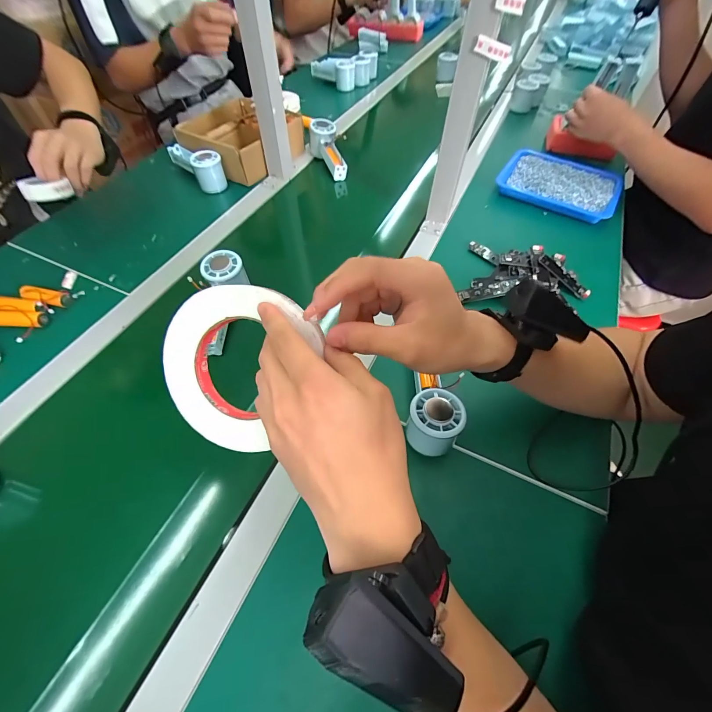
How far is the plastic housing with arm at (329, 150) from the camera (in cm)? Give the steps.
Opposite edges: (316, 118), (335, 181)
Physical span ≈ 14.3 cm
Span in the image = sqrt((335 - 316)^2 + (181 - 118)^2) = 66 px
Focal length ≈ 330 px
Depth = focal length * physical span / span in the image = 330 * 14.3 / 66 = 71.5 cm
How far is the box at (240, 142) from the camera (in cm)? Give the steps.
Opposite edges: (175, 138), (304, 138)
Physical span ≈ 27.6 cm
Span in the image = 304 - 175 = 129 px
Depth = focal length * physical span / span in the image = 330 * 27.6 / 129 = 70.6 cm
